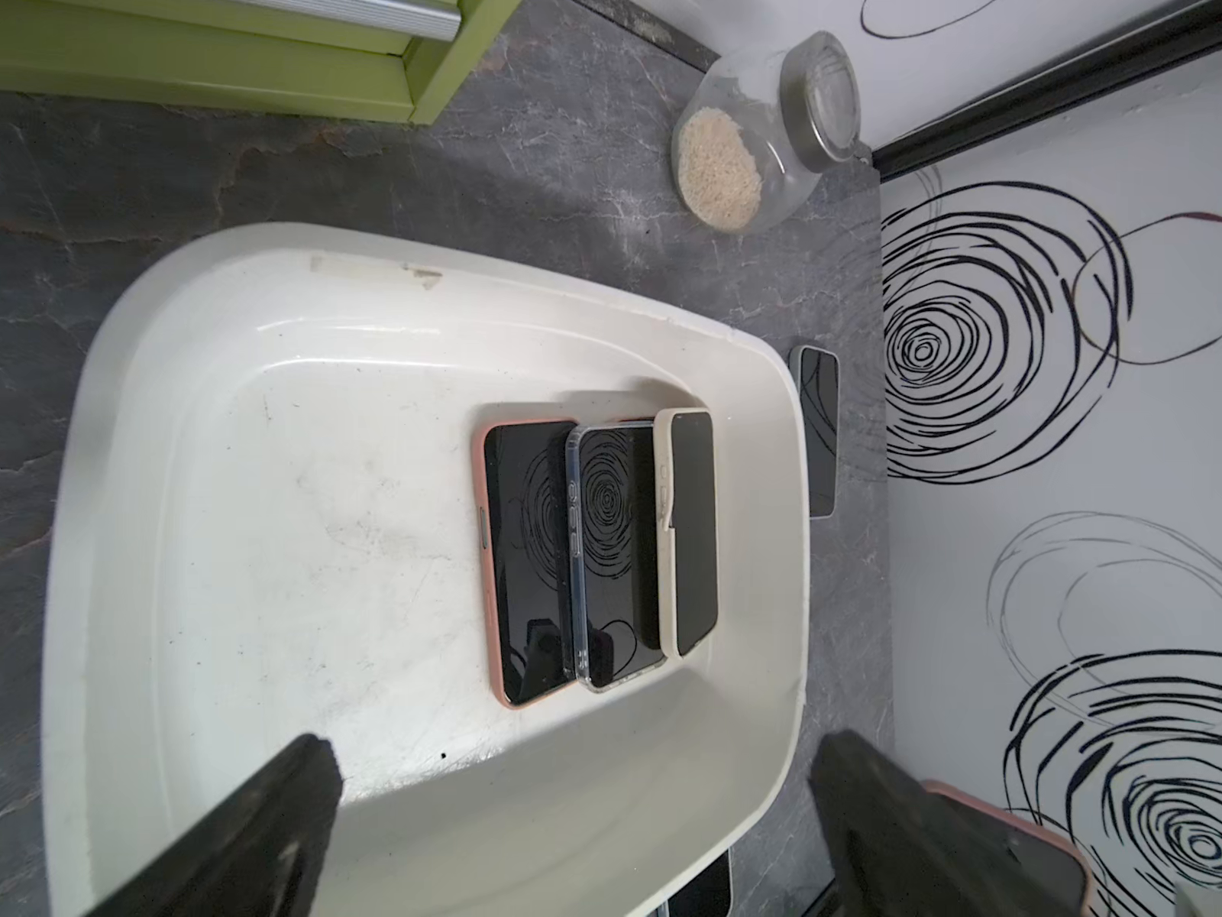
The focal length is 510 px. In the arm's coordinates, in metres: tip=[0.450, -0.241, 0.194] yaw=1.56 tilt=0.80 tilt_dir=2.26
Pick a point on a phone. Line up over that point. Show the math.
Phone: at (514, 450)
Going straight down, the gripper lands at: (331, 586)
Gap right in the picture ~ 0.089 m
Gap up in the picture ~ 0.059 m
Picture right, in the arm's axes = (cos(yaw), sin(yaw)) = (cos(1.56), sin(1.56)) = (0.011, 1.000)
Picture up, in the arm's axes = (-sin(yaw), cos(yaw)) = (-1.000, 0.011)
Move = gap right * picture right + gap up * picture up = 0.089 * (0.011, 1.000) + 0.059 * (-1.000, 0.011) = (-0.058, 0.090) m
New position = tip + move = (0.450, -0.241) + (-0.058, 0.090) = (0.392, -0.151) m
Distance to move = sqrt((-0.058)**2 + 0.090**2) = 0.107 m
Lined up before moving (within 0.02 m)? 0.107 >= 0.02, so no
